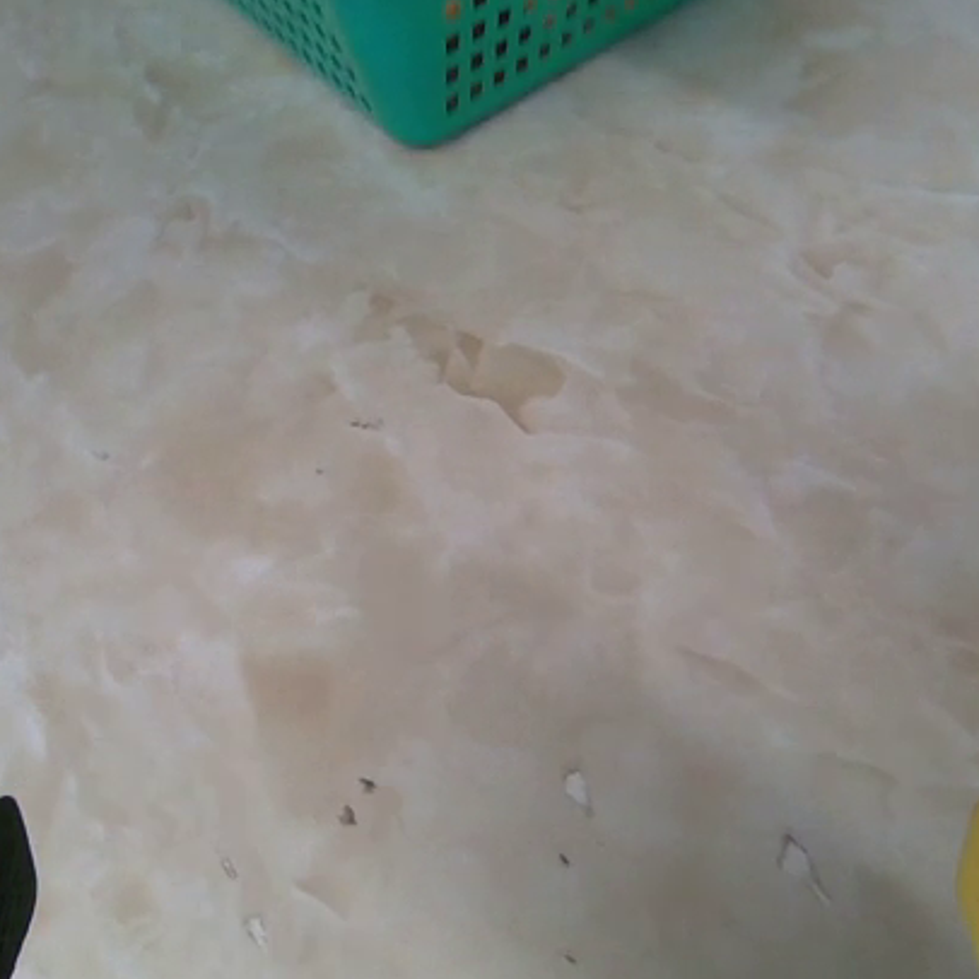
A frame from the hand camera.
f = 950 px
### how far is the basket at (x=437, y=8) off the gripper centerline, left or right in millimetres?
left: 16 millimetres

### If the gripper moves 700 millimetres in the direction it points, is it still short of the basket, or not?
no

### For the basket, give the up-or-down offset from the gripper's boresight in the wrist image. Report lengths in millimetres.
up: 79 millimetres

